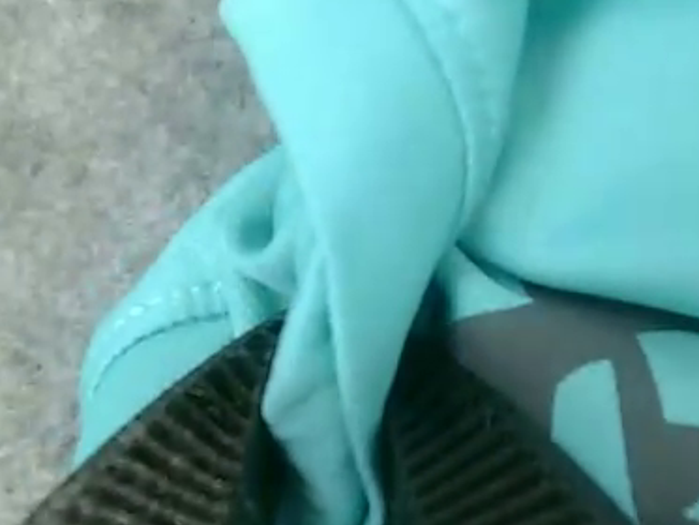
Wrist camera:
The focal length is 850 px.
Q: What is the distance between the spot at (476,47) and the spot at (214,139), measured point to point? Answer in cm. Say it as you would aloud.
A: four centimetres
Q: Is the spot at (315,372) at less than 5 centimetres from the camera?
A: nope
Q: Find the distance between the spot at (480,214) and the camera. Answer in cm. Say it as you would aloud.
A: eleven centimetres
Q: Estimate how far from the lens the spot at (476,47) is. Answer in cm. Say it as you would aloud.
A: ten centimetres
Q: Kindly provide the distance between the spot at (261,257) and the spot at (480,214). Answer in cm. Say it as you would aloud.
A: three centimetres
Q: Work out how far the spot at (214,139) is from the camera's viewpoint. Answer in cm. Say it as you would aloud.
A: twelve centimetres
